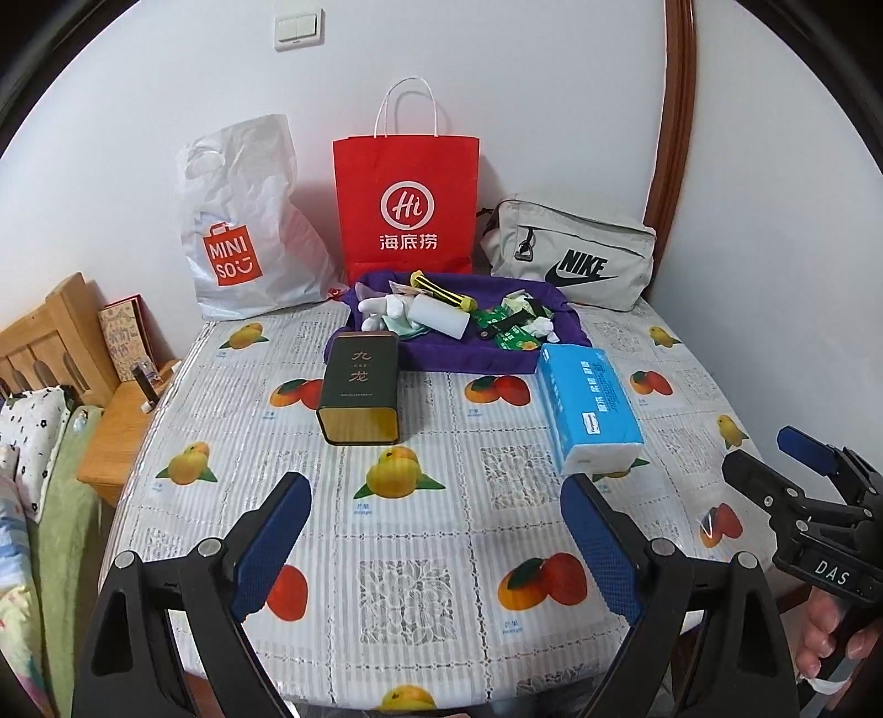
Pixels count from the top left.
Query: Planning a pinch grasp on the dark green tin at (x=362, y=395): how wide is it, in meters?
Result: About 0.076 m.
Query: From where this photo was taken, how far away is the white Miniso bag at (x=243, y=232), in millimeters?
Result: About 390 mm.
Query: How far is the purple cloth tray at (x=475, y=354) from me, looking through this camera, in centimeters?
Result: About 42.1 cm.
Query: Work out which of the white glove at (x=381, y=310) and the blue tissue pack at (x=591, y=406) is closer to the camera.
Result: The blue tissue pack.
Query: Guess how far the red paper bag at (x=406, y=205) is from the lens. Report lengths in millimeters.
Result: About 487 mm.
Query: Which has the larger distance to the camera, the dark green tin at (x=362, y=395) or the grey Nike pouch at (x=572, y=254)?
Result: The grey Nike pouch.
